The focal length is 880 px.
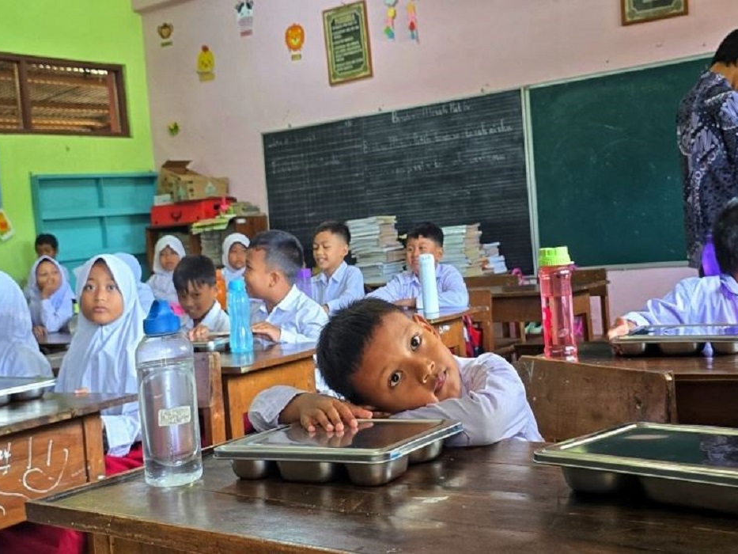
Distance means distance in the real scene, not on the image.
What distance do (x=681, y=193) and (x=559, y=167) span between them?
77 cm

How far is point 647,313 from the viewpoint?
241cm

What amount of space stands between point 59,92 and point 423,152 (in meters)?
3.00

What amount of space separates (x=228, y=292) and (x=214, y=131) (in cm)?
406

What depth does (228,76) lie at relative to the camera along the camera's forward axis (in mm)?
6931

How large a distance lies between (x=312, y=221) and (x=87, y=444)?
4458mm

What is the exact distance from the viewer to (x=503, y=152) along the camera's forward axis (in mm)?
5575

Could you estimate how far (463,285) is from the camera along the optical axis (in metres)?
4.69

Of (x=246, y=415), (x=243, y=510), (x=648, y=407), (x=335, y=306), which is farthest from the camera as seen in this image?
(x=335, y=306)

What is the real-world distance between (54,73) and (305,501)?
6574mm

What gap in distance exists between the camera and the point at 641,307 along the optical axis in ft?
16.8

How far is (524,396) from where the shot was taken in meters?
1.39

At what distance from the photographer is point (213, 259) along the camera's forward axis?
22.0ft

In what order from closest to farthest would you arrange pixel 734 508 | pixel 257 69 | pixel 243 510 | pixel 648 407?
pixel 734 508, pixel 243 510, pixel 648 407, pixel 257 69

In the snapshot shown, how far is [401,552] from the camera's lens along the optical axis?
82 centimetres

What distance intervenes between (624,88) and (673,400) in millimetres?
3940

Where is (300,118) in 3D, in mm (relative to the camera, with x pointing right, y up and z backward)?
(-501, 1170, -6541)

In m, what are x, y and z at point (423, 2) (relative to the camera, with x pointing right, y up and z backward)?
(0.36, 1.81, -5.85)

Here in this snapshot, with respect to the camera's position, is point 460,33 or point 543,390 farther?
point 460,33

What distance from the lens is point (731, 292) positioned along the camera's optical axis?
2345 millimetres

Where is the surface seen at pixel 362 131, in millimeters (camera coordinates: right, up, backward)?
(-44, 1018, -6207)

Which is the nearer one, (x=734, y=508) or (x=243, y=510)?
(x=734, y=508)
